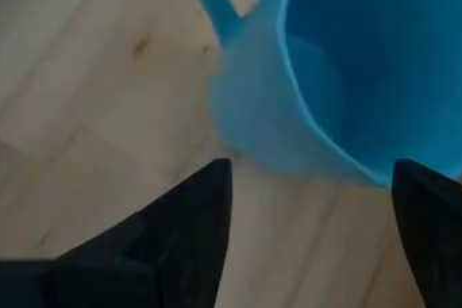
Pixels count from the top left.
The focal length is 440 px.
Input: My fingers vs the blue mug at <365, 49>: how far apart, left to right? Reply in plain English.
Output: That's 27 mm right.
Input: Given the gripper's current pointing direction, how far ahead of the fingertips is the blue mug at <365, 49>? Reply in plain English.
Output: Close to 93 mm.
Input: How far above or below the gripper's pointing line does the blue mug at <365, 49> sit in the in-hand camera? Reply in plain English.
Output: Go 13 mm up.
